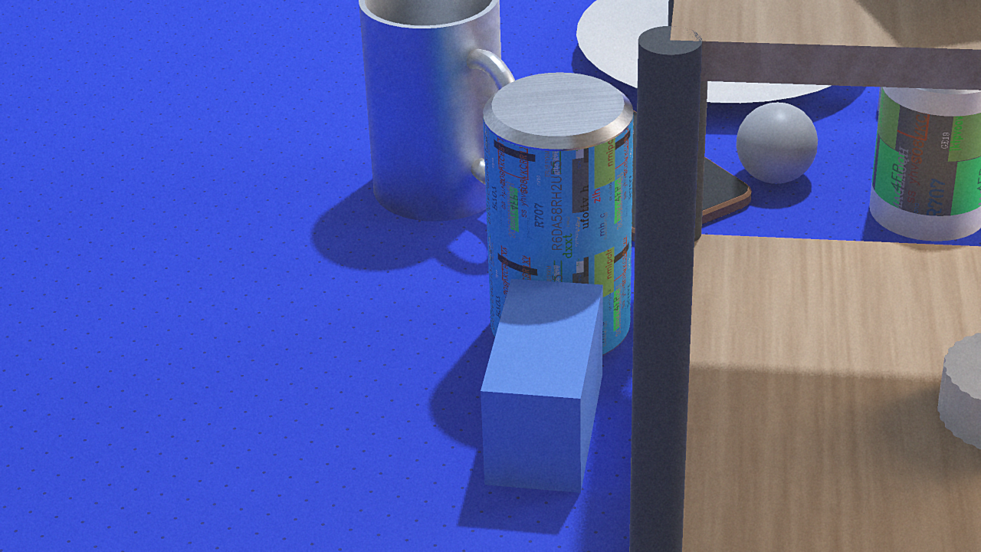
1. Does the bottle @ (928, 163) lie beyond 700 mm of the camera?
Yes.
2. Give me the depth of the surface at (106, 418). Answer in mm.
804 mm.
3. Compute the depth difference, the ball @ (776, 142) minus the can @ (560, 190). Answer in mm.
158 mm.
4. From where this photo was taken, how far away is the block @ (542, 386) in mm?
731 mm.
5. Would the surface at (559, 277) be farther from the viewpoint than the surface at (865, 60)?
Yes.
6. For this image, is the camera closer to the surface at (578, 63) or not, when compared with the surface at (827, 254)?
No.
